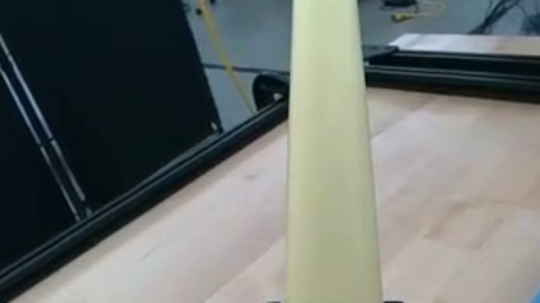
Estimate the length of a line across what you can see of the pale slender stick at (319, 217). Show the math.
Actual size ~ 1.7 cm
Opposite edges: (289, 219), (375, 216)
Apparent size = sqrt((375 - 289)**2 + (219 - 216)**2) = 86 px
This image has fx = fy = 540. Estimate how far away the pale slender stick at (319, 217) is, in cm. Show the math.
Depth = focal length * actual size / apparent size = 540 * 1.7 / 86 = 10.7 cm
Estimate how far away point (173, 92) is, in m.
2.536
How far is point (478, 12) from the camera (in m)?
3.305
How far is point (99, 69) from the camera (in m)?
2.244
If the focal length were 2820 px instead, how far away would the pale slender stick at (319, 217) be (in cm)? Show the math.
Depth = focal length * actual size / apparent size = 2820 * 1.7 / 86 = 55.7 cm
